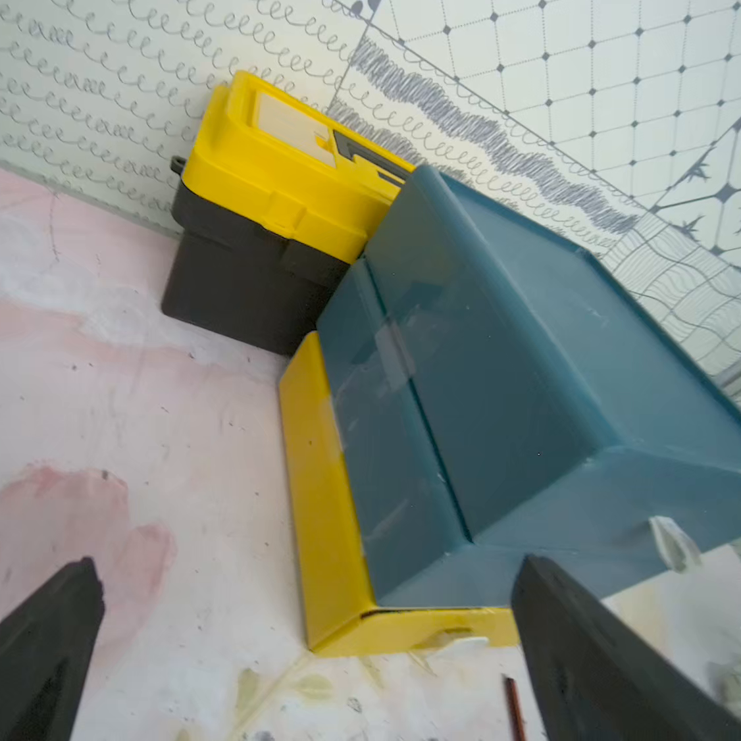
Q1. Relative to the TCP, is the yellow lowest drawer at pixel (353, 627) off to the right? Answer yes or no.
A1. Yes

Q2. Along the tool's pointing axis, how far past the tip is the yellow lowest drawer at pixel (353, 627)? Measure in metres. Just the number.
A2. 0.091

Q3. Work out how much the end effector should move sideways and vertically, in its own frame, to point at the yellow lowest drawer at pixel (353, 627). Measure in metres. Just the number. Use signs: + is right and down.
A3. [0.026, 0.161]

